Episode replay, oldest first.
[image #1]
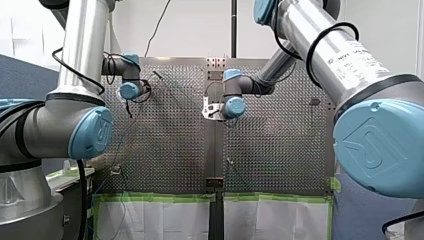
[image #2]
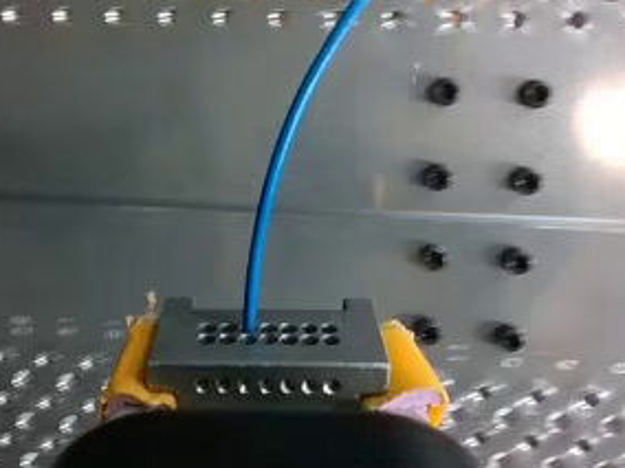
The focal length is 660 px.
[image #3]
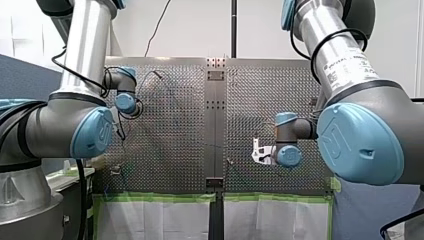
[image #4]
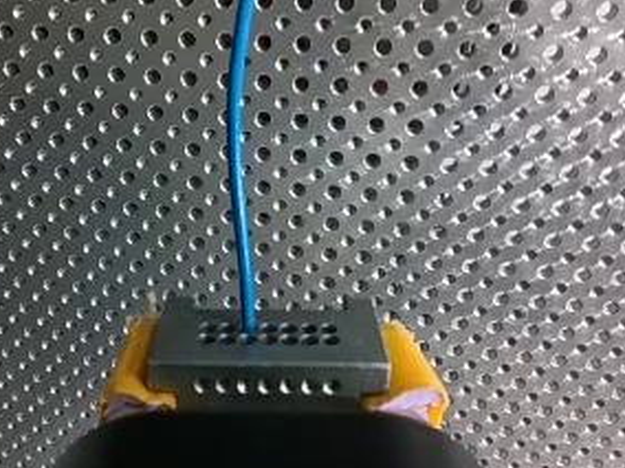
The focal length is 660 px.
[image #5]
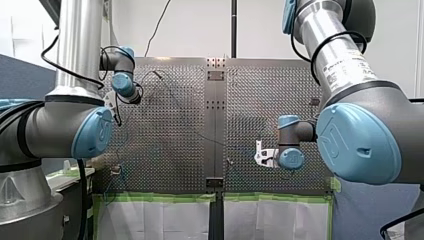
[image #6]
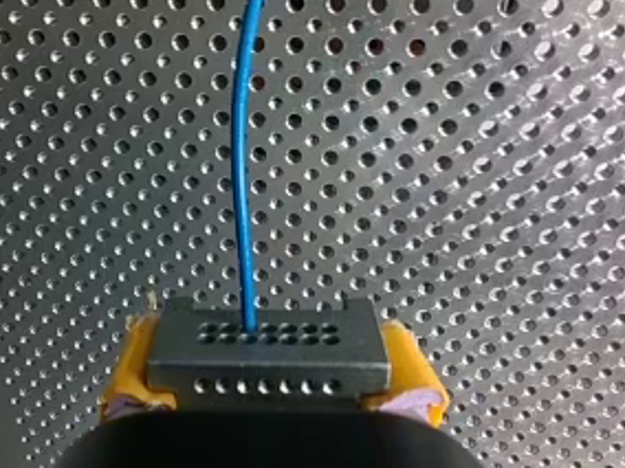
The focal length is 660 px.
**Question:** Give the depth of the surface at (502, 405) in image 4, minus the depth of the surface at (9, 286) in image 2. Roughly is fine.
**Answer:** 16 cm

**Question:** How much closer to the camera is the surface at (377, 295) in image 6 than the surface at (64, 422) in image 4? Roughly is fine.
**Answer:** 7 cm

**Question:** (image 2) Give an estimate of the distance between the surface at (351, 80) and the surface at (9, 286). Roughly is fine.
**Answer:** 16 cm

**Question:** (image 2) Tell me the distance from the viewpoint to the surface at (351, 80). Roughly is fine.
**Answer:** 24 cm

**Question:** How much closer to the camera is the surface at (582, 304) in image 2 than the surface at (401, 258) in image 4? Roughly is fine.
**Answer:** 14 cm

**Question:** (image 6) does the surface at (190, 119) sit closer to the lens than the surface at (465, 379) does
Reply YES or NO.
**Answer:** YES

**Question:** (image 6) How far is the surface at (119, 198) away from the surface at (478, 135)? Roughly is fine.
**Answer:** 21 cm

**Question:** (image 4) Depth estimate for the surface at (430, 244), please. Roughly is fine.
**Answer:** 38 cm

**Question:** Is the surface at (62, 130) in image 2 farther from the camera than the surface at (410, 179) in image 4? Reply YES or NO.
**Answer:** NO

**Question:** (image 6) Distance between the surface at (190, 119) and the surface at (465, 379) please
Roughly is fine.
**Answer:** 24 cm

